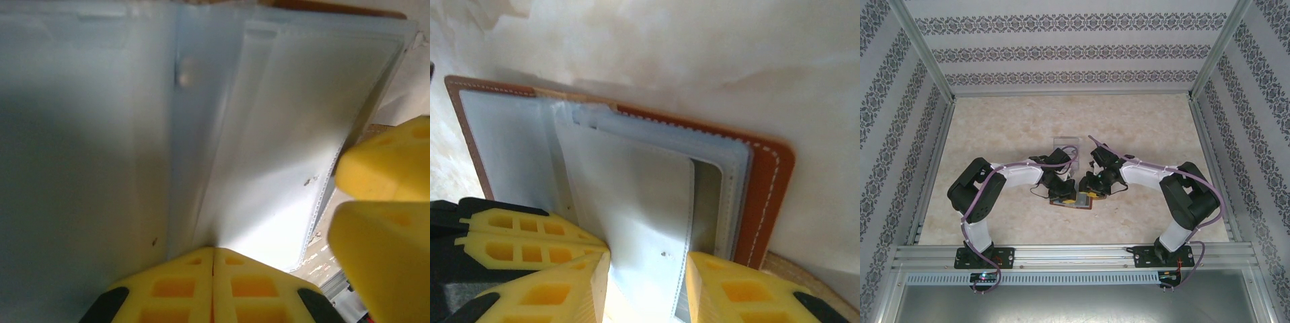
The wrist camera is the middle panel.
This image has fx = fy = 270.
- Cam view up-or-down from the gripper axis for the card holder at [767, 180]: Up.
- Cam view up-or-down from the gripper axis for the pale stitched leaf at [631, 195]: Up.
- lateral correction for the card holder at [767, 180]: Right.
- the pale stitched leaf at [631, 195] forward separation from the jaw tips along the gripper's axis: 1.7 cm.
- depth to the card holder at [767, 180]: 7.3 cm.
